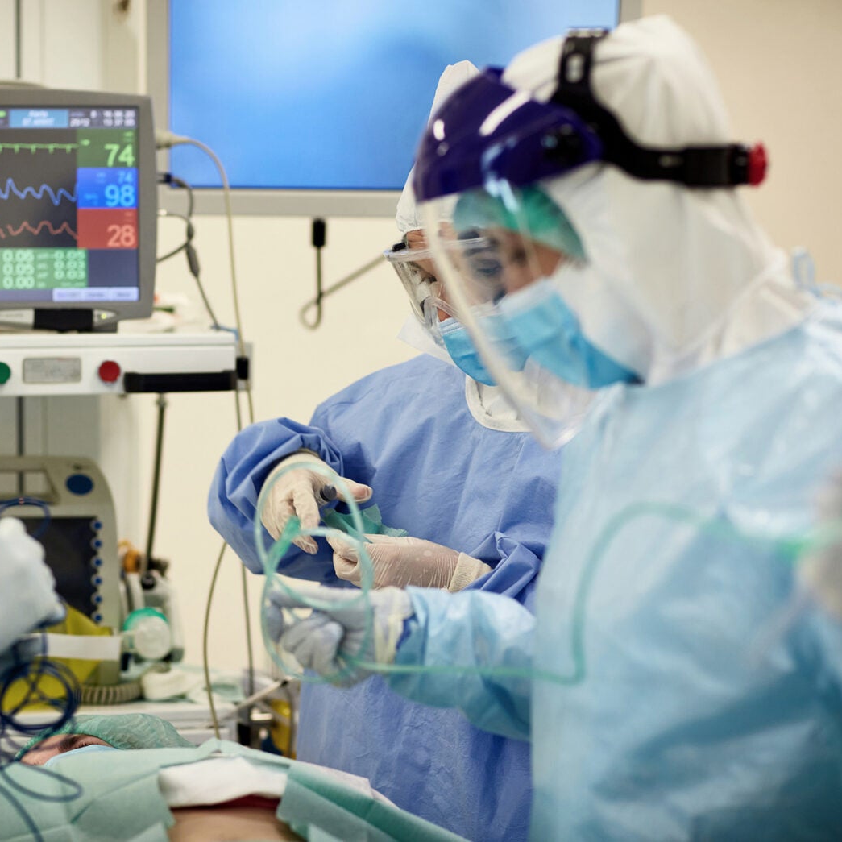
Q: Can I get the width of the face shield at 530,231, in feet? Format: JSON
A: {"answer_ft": 0.9}
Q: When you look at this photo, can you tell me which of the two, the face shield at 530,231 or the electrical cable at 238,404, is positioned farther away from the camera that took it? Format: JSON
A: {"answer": "electrical cable"}
